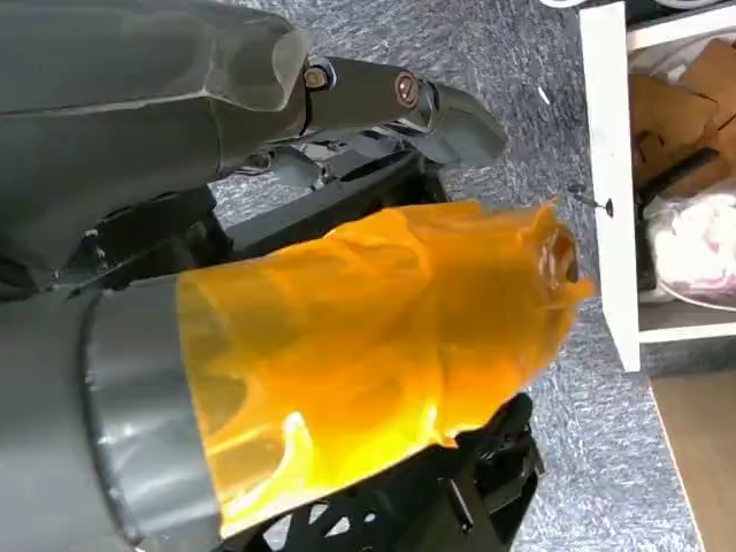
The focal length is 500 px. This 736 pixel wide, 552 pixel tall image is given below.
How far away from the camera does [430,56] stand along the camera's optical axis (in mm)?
546

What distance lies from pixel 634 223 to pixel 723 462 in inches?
10.42

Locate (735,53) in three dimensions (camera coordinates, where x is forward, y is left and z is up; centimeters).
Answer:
(44.8, -33.4, 20.3)

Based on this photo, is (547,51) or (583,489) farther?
(583,489)

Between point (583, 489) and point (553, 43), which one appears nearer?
point (553, 43)

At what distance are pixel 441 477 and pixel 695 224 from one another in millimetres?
364

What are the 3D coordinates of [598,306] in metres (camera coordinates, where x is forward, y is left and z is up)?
(0.619, -0.288, -0.038)

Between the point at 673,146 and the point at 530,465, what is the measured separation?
14.48 inches

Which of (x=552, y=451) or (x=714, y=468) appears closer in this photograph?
(x=714, y=468)

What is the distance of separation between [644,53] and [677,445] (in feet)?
1.35

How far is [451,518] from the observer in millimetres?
265

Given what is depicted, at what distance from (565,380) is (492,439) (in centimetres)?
43.0

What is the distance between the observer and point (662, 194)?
0.48 metres

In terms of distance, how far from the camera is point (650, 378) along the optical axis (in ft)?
2.10

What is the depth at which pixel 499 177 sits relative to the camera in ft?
1.92

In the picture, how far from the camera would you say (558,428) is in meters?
0.71

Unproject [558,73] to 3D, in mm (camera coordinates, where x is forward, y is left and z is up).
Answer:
(519, -199, 212)

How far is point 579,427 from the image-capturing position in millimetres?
699

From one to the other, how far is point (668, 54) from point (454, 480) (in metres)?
0.45

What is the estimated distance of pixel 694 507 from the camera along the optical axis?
0.47 m

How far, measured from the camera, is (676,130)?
1.594 ft
